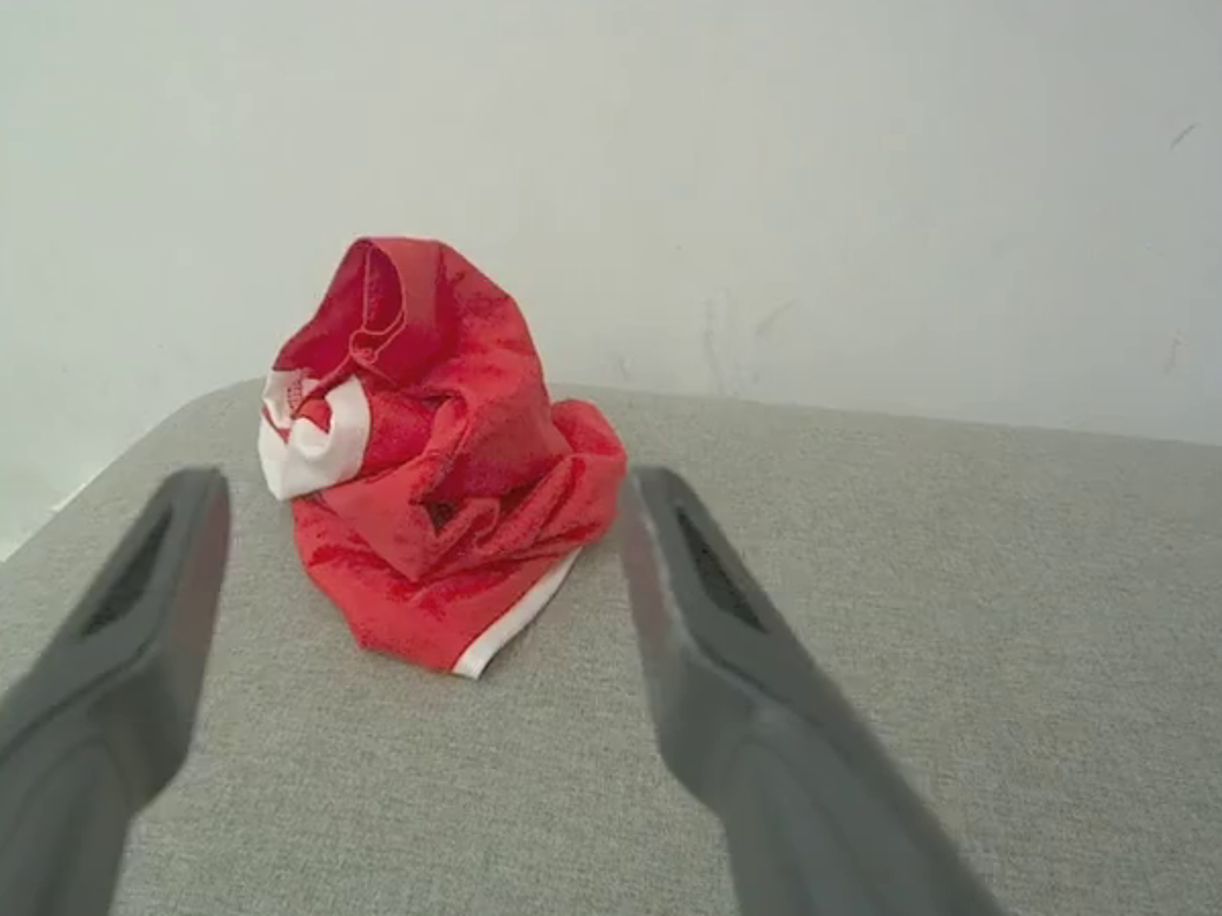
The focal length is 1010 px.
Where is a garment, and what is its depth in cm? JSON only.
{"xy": [435, 462], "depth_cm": 32.4}
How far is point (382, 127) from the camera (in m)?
0.654
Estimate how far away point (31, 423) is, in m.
0.874
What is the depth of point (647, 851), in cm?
26.8
